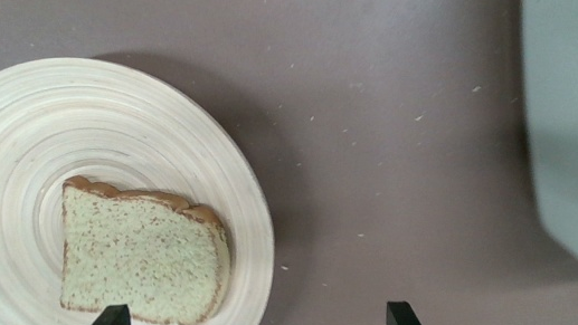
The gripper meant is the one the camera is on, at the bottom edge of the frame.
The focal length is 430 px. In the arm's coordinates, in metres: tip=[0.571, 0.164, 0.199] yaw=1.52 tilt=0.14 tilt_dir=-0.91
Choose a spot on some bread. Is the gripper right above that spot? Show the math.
Bread: at (142, 249)
Going straight down, the gripper lands at: (298, 176)
Gap right in the image ≈ -0.124 m
Gap up in the image ≈ -0.055 m
Image right, in the arm's axes = (cos(yaw), sin(yaw)) = (cos(1.52), sin(1.52)) = (0.051, 0.999)
Image up, in the arm's axes = (-sin(yaw), cos(yaw)) = (-0.999, 0.051)
Move = gap right × image right + gap up × image up = -0.124 × (0.051, 0.999) + (-0.055) × (-0.999, 0.051) = (0.049, -0.127) m
Goal = tip + move = (0.571, 0.164) + (0.049, -0.127) = (0.620, 0.037) m
Length of the move = √(0.049² + (-0.127)²) = 0.136 m
Lined up (within 0.02 m)? 0.136 ≥ 0.02, so no
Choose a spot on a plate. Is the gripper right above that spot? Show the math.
Plate: at (47, 121)
Going straight down, the gripper lands at: (298, 176)
Gap right in the image ≈ -0.199 m
Gap up in the image ≈ 0.049 m
Image right, in the arm's axes = (cos(yaw), sin(yaw)) = (cos(1.52), sin(1.52)) = (0.051, 0.999)
Image up, in the arm's axes = (-sin(yaw), cos(yaw)) = (-0.999, 0.051)
Move = gap right × image right + gap up × image up = -0.199 × (0.051, 0.999) + 0.049 × (-0.999, 0.051) = (-0.059, -0.196) m
Goal = tip + move = (0.571, 0.164) + (-0.059, -0.196) = (0.512, -0.032) m
Length of the move = √((-0.059)² + (-0.196)²) = 0.205 m
Lined up (within 0.02 m)? 0.205 ≥ 0.02, so no
